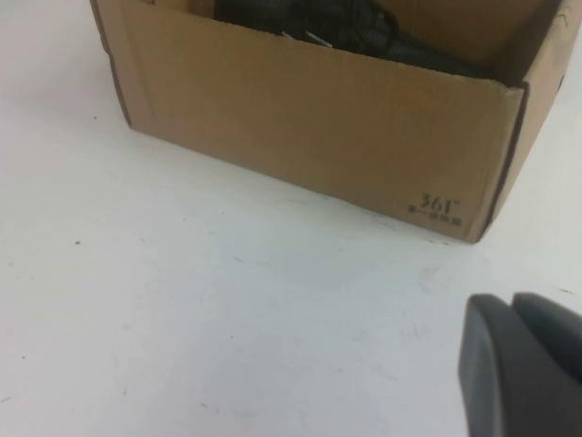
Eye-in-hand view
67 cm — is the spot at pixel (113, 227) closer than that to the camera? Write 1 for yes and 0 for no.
1
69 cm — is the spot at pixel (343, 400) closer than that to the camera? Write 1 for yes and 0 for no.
1
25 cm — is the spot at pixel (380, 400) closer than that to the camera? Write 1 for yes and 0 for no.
0
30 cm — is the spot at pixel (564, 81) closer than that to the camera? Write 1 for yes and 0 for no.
0
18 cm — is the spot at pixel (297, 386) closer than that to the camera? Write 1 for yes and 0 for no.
0
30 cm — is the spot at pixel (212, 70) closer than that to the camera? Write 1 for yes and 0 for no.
0
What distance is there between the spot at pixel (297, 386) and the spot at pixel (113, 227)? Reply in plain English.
The direct distance between the spot at pixel (297, 386) and the spot at pixel (113, 227) works out to 19.3 cm.
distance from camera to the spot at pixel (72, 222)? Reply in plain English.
The camera is separated from the spot at pixel (72, 222) by 43.1 cm.
